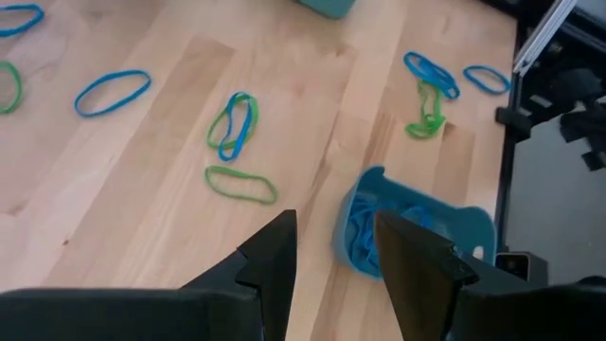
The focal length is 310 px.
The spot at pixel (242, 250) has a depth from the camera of 7 cm.
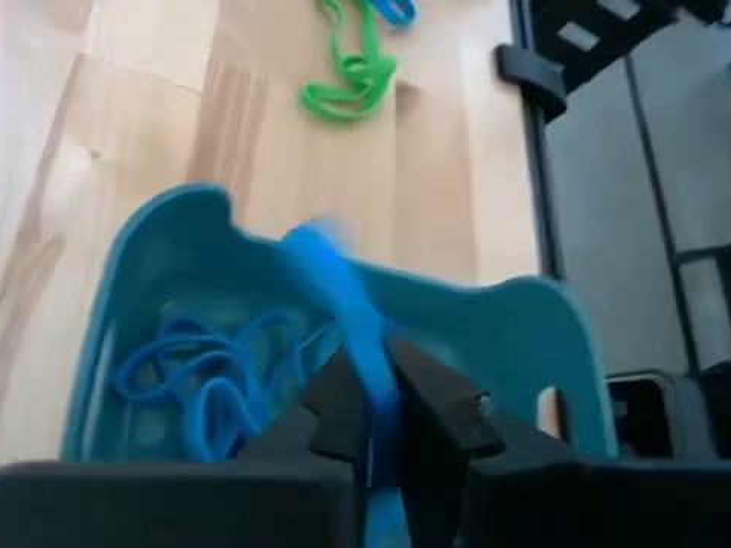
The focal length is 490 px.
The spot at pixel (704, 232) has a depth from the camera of 213 cm.
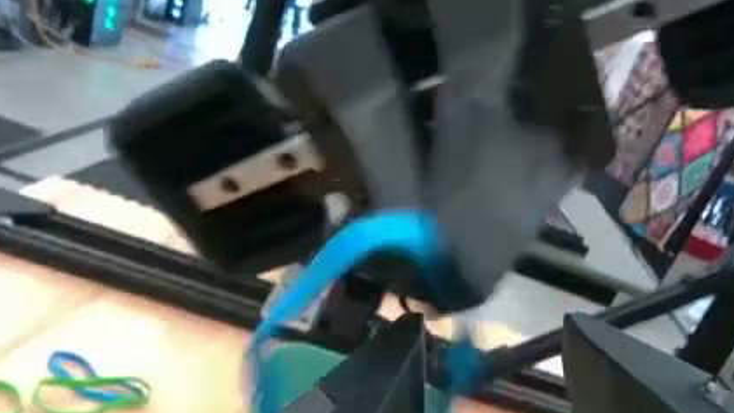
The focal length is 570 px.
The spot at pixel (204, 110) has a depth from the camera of 17 cm.
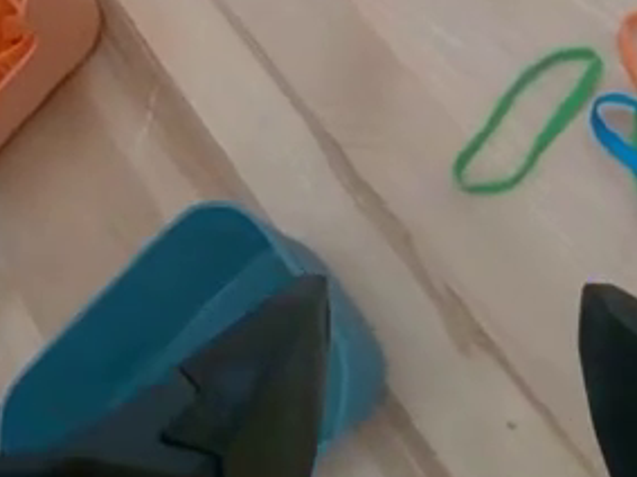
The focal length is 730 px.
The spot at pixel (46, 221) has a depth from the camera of 41 cm.
